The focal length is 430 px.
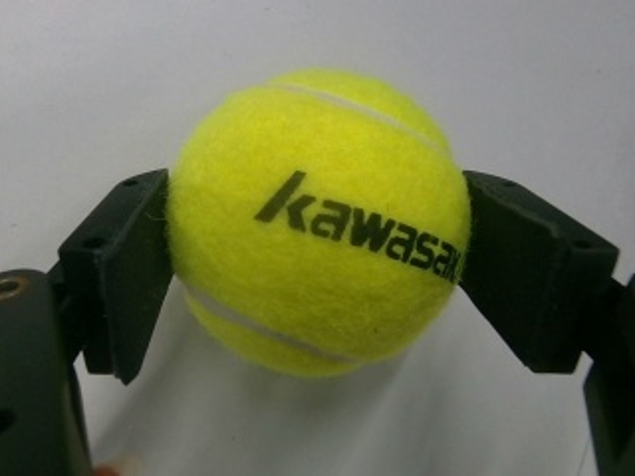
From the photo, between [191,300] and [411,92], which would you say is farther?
[411,92]

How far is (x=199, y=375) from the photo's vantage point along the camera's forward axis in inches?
4.36

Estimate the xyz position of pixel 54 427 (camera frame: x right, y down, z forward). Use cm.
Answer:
(-2.9, 2.1, 4.6)

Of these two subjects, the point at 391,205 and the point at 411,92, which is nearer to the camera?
the point at 391,205

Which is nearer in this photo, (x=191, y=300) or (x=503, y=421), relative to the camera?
(x=191, y=300)

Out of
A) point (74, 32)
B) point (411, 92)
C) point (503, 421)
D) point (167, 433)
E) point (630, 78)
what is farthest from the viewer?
point (630, 78)

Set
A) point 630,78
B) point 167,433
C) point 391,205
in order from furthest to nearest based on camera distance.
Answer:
point 630,78, point 167,433, point 391,205

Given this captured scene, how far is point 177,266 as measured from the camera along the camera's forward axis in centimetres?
8.0

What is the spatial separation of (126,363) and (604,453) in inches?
3.16

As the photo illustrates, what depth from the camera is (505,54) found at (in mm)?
198

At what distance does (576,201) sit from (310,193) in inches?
5.73

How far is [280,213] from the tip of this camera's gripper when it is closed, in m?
0.04

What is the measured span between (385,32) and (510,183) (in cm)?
11.8

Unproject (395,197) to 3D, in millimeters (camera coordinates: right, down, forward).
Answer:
(12, -6, 65)

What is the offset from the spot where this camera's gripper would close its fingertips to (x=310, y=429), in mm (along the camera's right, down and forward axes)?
(2, 55, 4)

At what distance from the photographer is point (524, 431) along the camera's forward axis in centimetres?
12.6

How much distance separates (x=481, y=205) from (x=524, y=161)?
9.5 centimetres

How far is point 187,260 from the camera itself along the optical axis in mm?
74

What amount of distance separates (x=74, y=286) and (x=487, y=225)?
0.08 metres

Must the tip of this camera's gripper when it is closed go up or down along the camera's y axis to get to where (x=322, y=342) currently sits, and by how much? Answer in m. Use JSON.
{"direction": "down", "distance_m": 0.021}

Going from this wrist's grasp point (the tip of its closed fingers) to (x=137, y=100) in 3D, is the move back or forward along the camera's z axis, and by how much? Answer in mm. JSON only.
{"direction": "forward", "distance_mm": 35}

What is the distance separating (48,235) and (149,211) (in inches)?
2.19

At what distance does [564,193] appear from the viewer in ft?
0.56

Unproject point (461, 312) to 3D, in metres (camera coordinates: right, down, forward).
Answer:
(0.044, 0.023, 0.137)

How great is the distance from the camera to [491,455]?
12.1 centimetres

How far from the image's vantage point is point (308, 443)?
0.11 m

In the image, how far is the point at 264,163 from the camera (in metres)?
0.06
